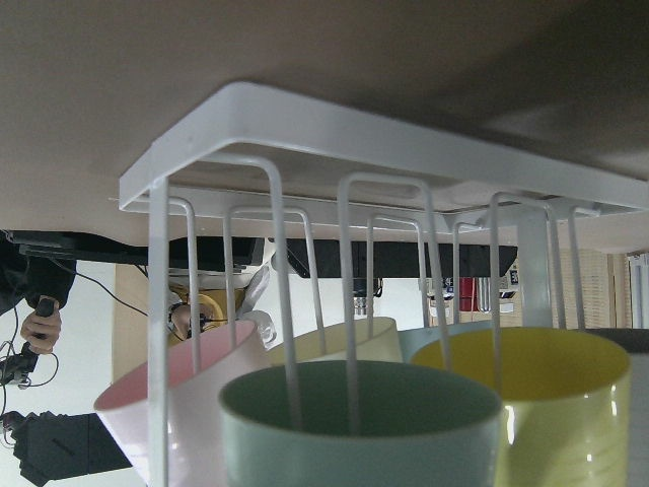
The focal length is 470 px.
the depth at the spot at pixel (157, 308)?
15.7 centimeters
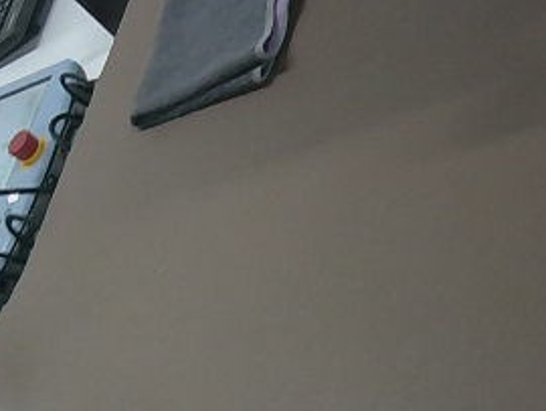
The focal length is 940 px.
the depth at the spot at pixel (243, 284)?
48.7 centimeters
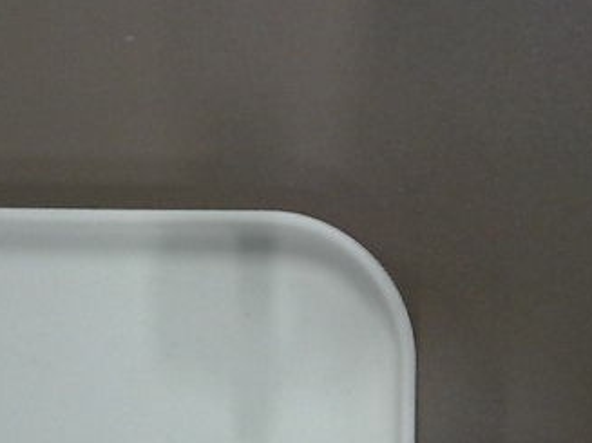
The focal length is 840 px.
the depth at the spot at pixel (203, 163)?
22.0 centimeters
